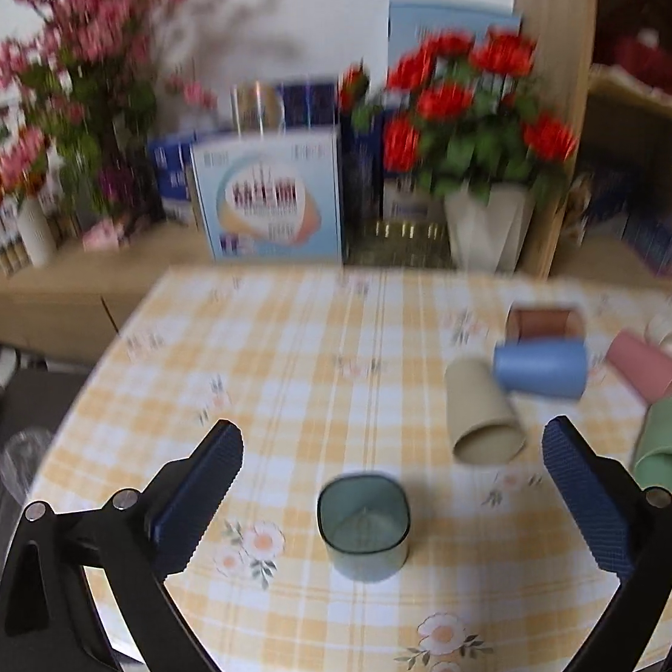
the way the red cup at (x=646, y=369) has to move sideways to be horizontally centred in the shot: left.
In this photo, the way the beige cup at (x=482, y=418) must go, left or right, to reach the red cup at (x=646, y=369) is right.
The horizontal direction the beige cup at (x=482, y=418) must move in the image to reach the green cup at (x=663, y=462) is right.
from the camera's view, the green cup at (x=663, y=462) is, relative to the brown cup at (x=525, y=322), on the right.
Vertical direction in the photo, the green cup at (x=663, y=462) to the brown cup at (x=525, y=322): up.
